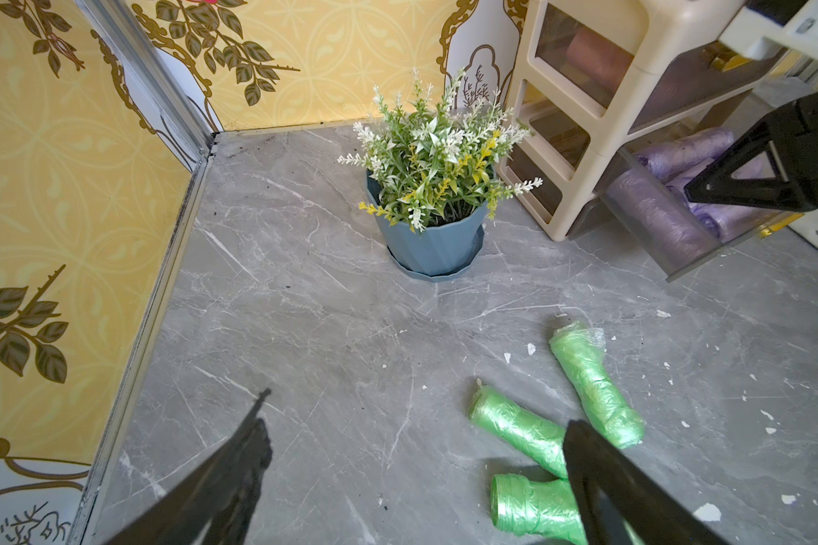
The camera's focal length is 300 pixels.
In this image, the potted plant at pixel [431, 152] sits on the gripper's right.
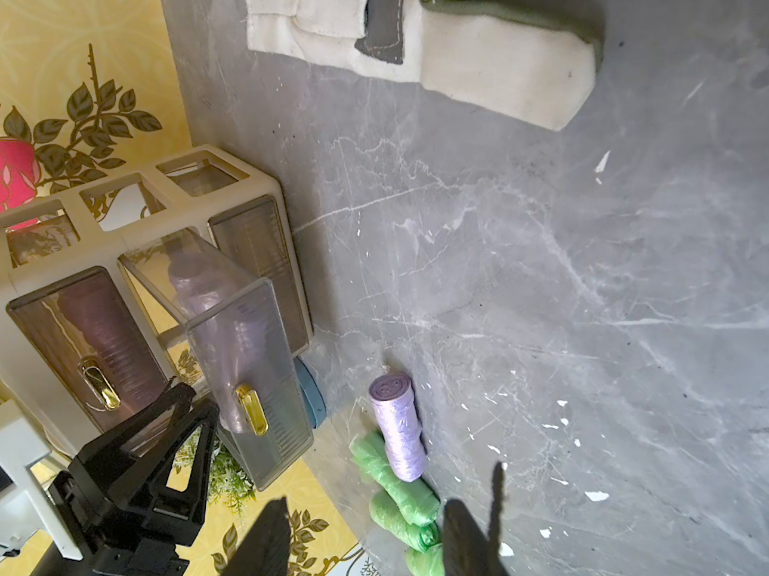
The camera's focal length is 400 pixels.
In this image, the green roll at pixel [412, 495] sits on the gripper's right.
